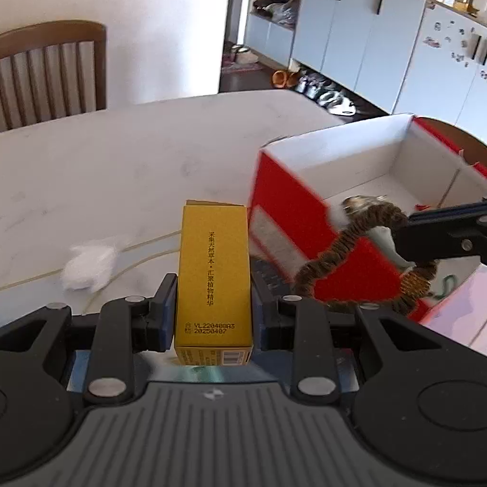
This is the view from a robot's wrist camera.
- For a two-finger grasp, how wide is the cardboard box located at <212, 332>?
Options: 27 millimeters | 13 millimeters | 59 millimeters
- 27 millimeters
- Report the depth value at the cardboard box located at <212, 332>.
Options: 123 millimeters | 57 millimeters
- 123 millimeters
